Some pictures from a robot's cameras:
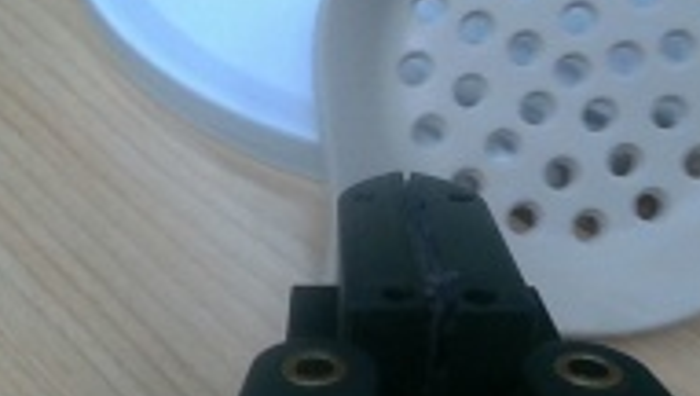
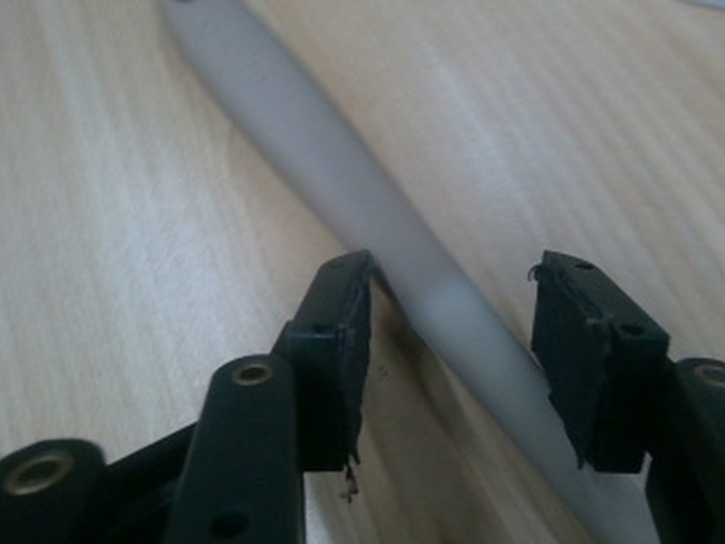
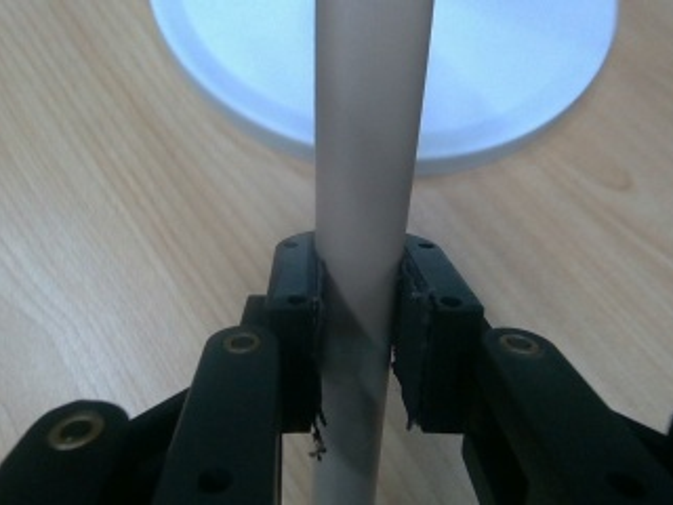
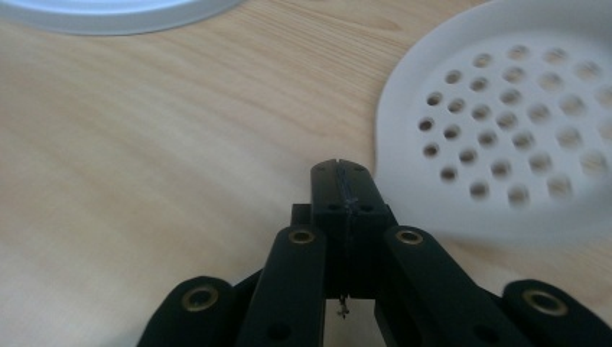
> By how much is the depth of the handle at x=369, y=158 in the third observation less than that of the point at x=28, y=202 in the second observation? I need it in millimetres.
56 mm.
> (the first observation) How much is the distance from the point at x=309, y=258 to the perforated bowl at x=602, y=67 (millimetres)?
Roughly 69 mm.
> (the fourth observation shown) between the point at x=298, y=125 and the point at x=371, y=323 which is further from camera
The point at x=298, y=125.
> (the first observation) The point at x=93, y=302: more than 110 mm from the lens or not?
Yes.
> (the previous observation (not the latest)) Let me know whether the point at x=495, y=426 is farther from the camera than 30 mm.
Yes.
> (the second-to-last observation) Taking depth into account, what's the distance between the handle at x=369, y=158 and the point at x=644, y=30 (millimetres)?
Roughly 213 mm.
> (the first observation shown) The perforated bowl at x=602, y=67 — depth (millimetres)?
Roughly 158 mm.
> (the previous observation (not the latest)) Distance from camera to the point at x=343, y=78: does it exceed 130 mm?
No.
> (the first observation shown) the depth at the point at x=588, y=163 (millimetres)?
Roughly 158 mm.
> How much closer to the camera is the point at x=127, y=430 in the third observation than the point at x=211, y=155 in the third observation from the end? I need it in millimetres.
75 mm.
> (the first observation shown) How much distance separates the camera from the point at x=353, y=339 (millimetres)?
Roughly 81 mm.
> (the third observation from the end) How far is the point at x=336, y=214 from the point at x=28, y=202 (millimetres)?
Roughly 82 mm.
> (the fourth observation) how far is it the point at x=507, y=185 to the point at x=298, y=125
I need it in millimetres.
Roughly 98 mm.
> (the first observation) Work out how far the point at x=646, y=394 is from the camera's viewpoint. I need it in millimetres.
Roughly 71 mm.
